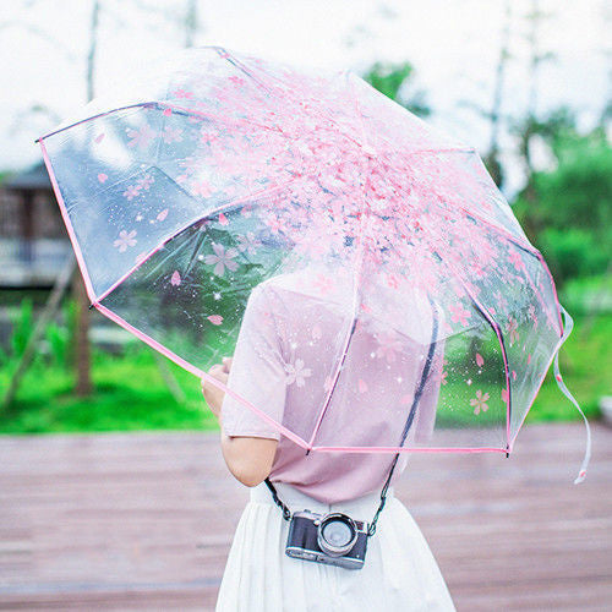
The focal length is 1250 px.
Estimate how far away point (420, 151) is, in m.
2.169
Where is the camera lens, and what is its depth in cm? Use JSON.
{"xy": [337, 534], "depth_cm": 192.9}
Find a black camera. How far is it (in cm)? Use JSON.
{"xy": [327, 539], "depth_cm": 191.9}
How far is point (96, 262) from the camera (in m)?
1.950
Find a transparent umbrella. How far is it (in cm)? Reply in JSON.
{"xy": [312, 253], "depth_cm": 193.7}
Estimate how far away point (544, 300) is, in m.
2.200
